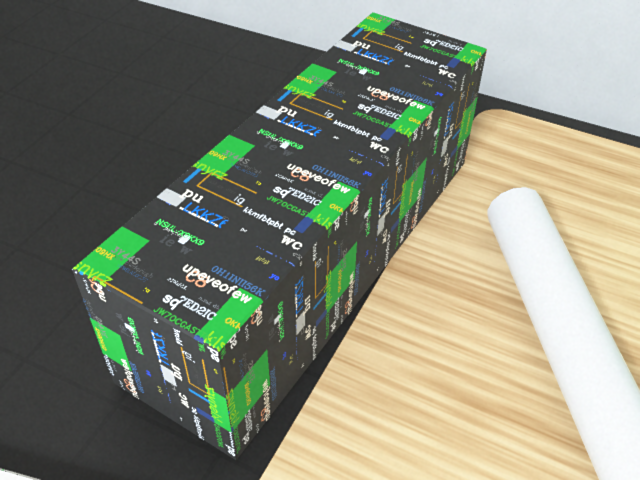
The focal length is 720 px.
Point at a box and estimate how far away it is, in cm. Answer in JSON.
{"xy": [281, 229], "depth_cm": 23.9}
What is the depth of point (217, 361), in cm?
21.0
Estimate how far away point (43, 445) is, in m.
0.258
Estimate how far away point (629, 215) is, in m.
0.342
